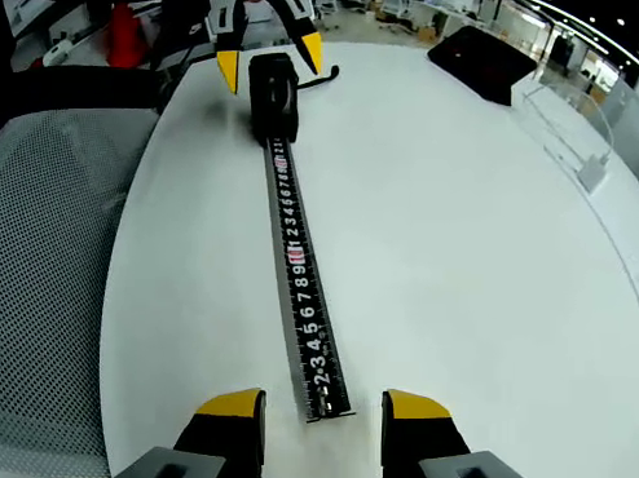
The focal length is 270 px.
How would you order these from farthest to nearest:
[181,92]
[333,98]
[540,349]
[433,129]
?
[181,92]
[333,98]
[433,129]
[540,349]

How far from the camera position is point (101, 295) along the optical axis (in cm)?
19.3

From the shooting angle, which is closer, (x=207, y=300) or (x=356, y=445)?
(x=356, y=445)

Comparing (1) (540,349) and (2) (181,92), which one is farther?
(2) (181,92)

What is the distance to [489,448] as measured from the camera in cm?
10.9

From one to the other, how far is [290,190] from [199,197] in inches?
3.39

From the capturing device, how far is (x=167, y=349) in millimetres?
153

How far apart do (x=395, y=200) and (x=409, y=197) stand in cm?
1.4

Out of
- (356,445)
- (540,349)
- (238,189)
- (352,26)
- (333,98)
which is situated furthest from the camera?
(352,26)

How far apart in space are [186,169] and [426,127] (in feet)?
0.873

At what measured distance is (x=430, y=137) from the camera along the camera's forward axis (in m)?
0.270

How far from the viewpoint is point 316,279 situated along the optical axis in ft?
0.558

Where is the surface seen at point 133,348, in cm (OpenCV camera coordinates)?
(-13.3, 7.5, 15.1)

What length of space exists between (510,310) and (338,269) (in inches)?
5.24

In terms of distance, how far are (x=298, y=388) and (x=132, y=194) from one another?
0.247m

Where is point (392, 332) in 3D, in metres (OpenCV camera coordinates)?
(0.045, 0.058, 0.158)

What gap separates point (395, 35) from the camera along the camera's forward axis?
276.3 cm

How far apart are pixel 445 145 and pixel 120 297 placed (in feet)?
1.115

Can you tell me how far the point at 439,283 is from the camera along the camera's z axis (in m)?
0.176

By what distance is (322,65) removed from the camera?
412 millimetres

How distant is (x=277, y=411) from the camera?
13.3 centimetres

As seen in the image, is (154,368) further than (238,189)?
No

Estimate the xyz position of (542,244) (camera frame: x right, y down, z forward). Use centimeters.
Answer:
(20.6, 0.2, 19.2)
